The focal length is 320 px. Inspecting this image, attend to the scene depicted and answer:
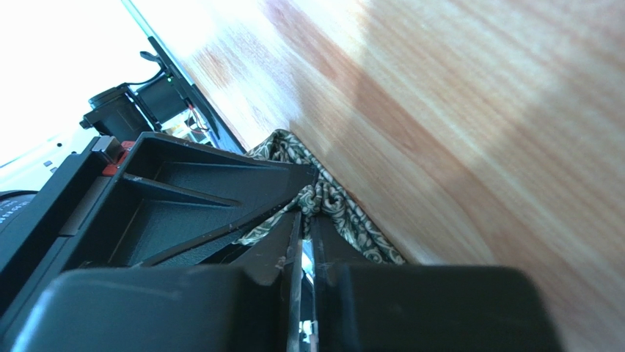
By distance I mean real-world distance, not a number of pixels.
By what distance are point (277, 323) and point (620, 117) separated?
2.48 inches

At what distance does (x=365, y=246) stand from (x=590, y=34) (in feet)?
0.332

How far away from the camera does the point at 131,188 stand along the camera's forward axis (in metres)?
0.132

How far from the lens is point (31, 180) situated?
1.266 ft

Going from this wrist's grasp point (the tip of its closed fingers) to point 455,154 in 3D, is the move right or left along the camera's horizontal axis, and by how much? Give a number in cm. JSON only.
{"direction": "right", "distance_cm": 2.8}

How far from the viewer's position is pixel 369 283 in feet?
0.116

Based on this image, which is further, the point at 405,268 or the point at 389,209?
the point at 389,209

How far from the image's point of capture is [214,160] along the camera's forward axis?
14.3 centimetres

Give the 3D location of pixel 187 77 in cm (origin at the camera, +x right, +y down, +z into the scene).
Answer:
(-16.7, -13.3, 43.4)

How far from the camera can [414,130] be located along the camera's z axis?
6.5 cm

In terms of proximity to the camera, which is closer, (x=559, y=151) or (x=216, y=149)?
(x=559, y=151)

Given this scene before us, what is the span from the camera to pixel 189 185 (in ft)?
0.454

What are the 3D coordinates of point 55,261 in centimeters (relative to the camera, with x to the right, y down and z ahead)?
(-8.6, 3.0, 10.7)

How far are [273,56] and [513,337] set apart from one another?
10.1 centimetres

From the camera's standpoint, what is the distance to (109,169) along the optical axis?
13.6 centimetres

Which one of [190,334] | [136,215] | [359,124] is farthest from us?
[136,215]

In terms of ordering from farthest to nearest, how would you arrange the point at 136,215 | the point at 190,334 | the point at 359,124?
the point at 136,215, the point at 359,124, the point at 190,334

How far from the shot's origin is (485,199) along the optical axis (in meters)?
0.059

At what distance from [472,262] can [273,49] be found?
86 mm

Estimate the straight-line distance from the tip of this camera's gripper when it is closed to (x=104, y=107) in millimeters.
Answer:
411

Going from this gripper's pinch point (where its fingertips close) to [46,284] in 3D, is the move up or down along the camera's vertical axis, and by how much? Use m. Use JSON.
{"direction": "down", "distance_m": 0.018}

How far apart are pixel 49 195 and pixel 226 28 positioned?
97mm

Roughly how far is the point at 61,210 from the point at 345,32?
123 mm

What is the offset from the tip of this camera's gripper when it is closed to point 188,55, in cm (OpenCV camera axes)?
(-11.4, -13.0, 15.0)

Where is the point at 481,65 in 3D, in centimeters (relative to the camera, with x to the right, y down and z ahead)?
(2.4, -1.5, 4.3)

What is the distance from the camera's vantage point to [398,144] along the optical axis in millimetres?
74
